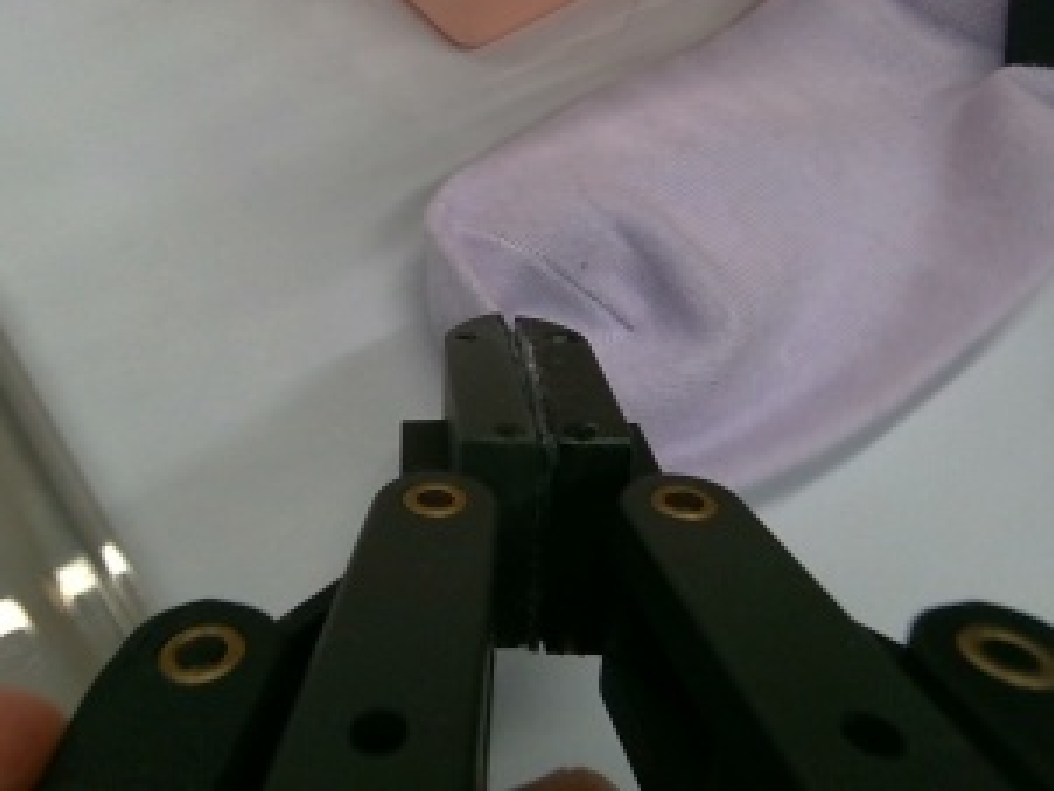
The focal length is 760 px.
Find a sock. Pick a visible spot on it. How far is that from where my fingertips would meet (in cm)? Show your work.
Where the fingertips would meet: at (499, 421), depth ~ 11.4 cm
Sock: at (793, 211), depth ~ 13.9 cm
Ahead = object depth - fingertip depth = 13.9 - 11.4 = 2.5 cm
Right of the fingertips ~ 5.6 cm
Down from the fingertips ~ -3.7 cm
Straight-line distance = sqrt(ahead**2 + right**2 + down**2) = sqrt(2.5**2 + 5.6**2 + (-3.7)**2) = 7.2 cm
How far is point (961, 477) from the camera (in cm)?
12.7
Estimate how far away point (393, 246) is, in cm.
12.9
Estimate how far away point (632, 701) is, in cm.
7.2
